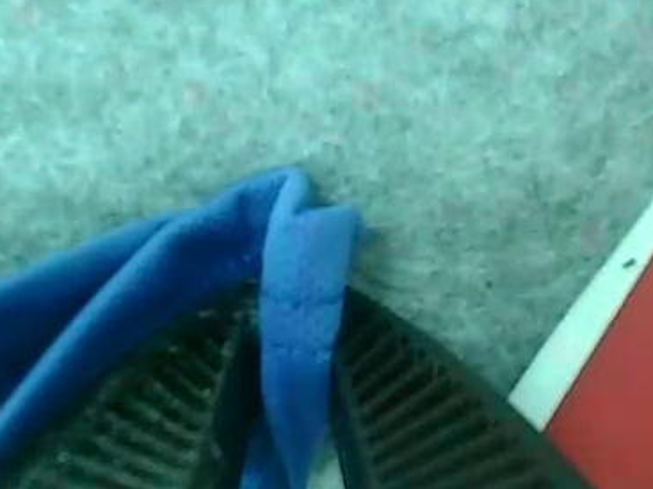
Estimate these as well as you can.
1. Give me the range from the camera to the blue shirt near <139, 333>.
Depth: 11.7cm.
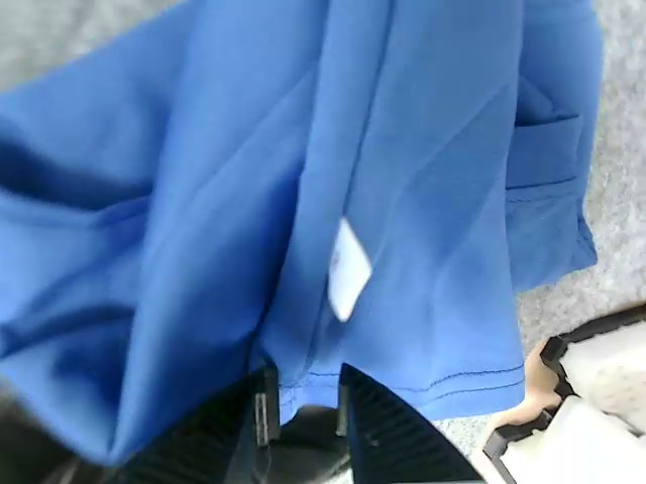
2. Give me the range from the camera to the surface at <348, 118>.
Depth: 11.6cm.
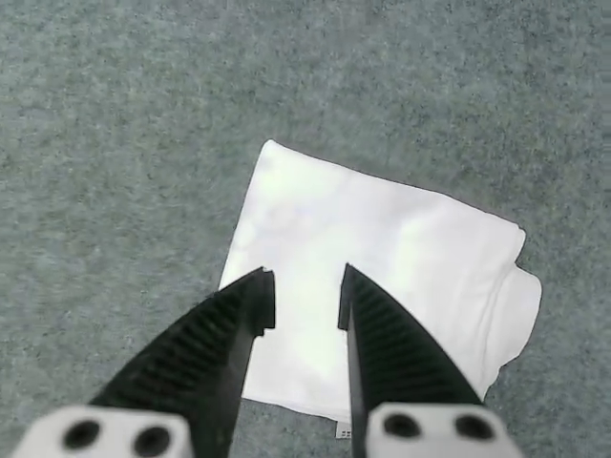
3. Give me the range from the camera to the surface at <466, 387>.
Depth: 8.7cm.
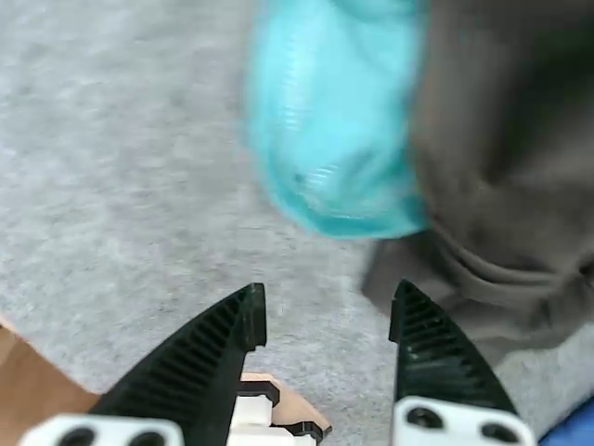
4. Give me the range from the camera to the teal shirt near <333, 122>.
Depth: 13.8cm.
